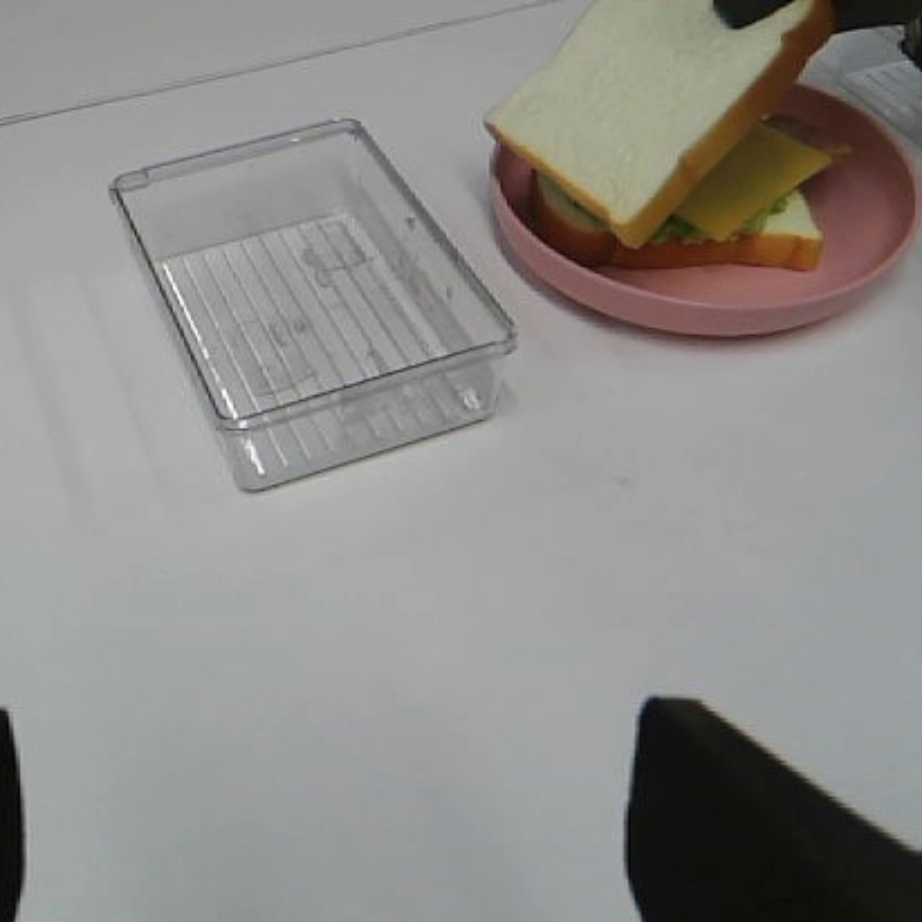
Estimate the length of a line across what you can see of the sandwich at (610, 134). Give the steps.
Actual size ~ 17.4 cm
Edge pixels: (494, 134), (815, 134)
Size in the image = 815 - 494 = 321 px
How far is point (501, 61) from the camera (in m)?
0.707
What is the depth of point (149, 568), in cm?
45.0
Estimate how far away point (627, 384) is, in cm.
51.0
